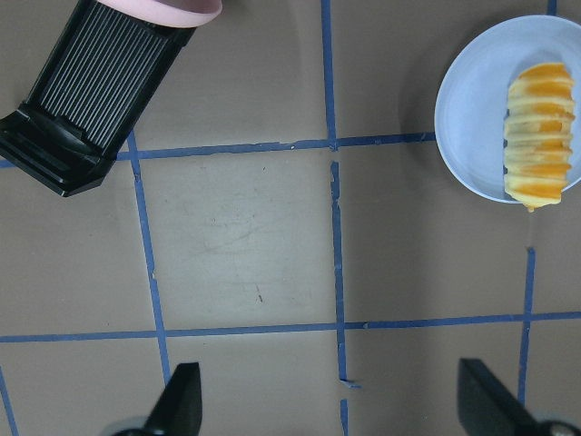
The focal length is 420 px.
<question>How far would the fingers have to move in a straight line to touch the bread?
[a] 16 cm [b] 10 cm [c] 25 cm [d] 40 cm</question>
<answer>d</answer>
